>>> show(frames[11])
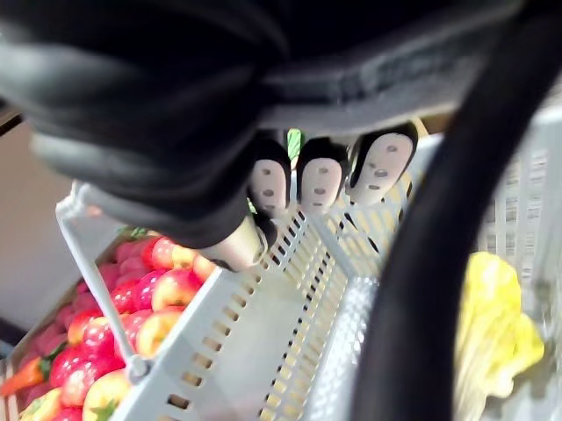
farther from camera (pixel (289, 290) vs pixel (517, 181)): Pixel (289, 290).
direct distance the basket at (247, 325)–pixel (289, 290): 7.5 cm.
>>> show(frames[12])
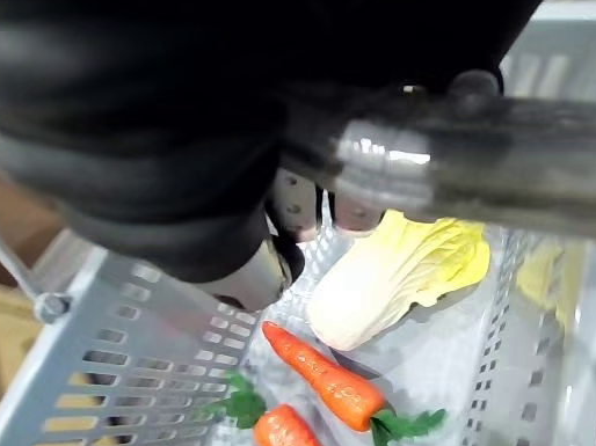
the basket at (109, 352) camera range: 24.6 cm.
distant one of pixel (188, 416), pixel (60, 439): Pixel (188, 416).
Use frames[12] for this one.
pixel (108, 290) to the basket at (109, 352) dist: 4.8 cm.
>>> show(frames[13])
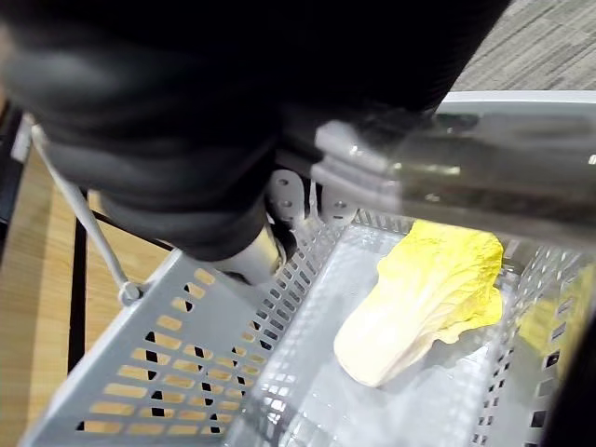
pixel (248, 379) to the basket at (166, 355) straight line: 11.5 cm.
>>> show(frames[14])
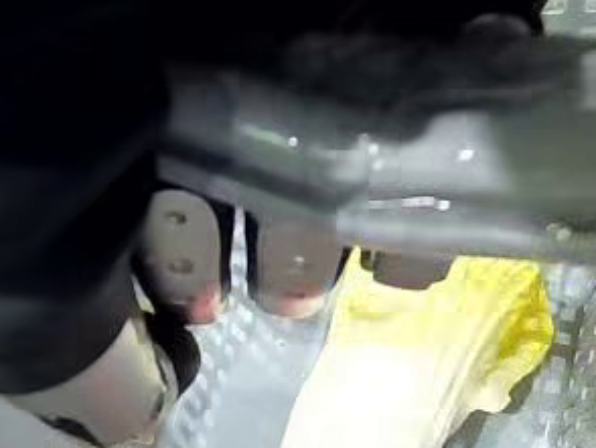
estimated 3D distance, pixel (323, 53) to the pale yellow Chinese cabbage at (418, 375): 22.6 cm.
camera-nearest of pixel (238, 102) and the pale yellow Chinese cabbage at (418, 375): Pixel (238, 102).
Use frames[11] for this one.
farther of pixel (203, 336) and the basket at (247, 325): The basket at (247, 325).
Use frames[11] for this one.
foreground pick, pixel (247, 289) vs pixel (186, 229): Pixel (186, 229).
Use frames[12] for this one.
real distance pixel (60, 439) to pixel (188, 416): 11.6 cm.
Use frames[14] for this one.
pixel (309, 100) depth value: 6.6 cm.
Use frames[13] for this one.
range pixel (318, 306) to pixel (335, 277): 4.0 cm.
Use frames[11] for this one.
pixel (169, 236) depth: 8.1 cm.
